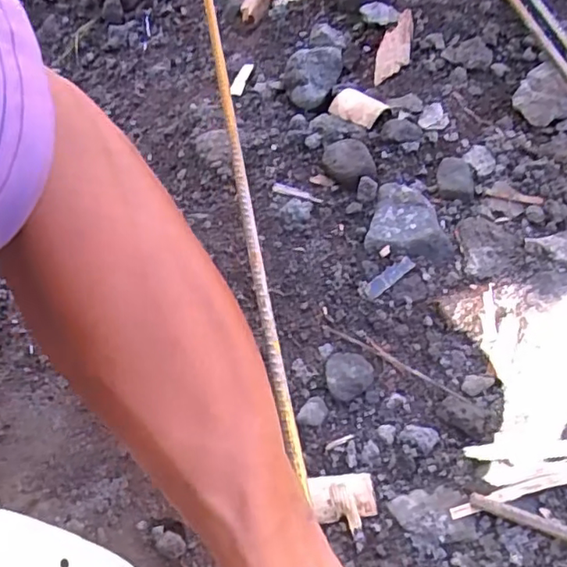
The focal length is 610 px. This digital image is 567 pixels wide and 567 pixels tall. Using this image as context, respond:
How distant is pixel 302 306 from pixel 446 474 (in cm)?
19.2

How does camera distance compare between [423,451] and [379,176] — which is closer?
[423,451]

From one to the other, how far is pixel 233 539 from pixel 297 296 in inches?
13.59

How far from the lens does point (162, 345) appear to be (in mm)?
226

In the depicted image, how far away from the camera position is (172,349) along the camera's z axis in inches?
8.98

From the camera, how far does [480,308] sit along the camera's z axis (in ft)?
1.813

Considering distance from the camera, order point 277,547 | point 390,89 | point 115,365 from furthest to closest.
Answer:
point 390,89 > point 277,547 > point 115,365

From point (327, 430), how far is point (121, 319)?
1.074 feet

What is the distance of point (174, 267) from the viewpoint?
0.745ft

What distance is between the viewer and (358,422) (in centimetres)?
51.1

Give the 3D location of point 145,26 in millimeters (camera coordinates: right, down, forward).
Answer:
(-218, -407, 957)

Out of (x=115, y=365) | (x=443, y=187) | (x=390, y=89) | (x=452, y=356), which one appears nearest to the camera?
(x=115, y=365)

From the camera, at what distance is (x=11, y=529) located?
45.9 cm

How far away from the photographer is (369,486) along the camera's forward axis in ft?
1.576

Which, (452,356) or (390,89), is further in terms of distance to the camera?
(390,89)

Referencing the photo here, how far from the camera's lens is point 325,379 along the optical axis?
52.2 cm

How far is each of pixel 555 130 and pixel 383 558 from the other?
465mm

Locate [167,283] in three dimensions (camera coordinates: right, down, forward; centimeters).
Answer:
(-4.3, 0.0, 22.3)

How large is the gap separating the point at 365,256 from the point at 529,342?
16.7 cm

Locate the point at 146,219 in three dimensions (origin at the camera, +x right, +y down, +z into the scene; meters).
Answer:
(-0.052, -0.024, 0.228)

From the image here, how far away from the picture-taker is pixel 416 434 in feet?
1.638

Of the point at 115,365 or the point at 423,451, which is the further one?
the point at 423,451

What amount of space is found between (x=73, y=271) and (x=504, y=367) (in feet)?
1.384
